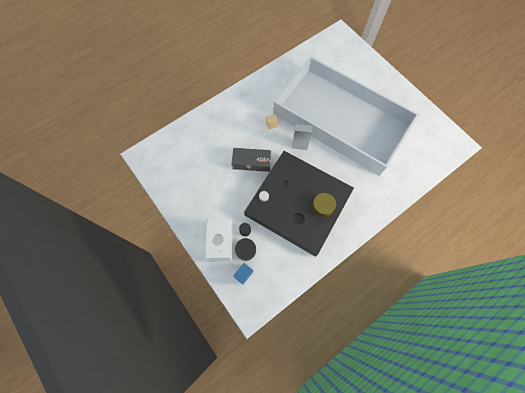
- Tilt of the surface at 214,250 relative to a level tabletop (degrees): 0
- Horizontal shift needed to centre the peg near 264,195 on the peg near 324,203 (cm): 14.7
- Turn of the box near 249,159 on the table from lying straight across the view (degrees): 4
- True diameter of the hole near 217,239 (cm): 2.8
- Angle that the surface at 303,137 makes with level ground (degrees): 90
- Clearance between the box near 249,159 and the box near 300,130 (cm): 6.1
